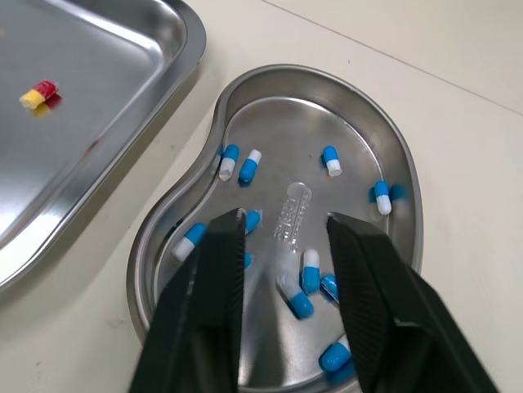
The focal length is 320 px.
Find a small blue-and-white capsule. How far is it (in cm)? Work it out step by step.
Position in the image: (230, 159)
Opposite edges: (222, 180), (234, 144)
Apparent size = sqrt((234 - 222)^2 + (180 - 144)^2) = 38 px
Actual size ≈ 2.0 cm
Depth = focal length * actual size / apparent size = 320 * 2.0 / 38 = 16.8 cm
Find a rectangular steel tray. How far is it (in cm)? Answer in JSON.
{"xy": [117, 56], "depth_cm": 19.4}
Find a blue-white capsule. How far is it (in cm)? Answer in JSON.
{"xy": [337, 355], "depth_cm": 12.9}
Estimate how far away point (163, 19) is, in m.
0.194
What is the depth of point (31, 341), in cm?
11.7
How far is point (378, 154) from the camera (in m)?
0.194
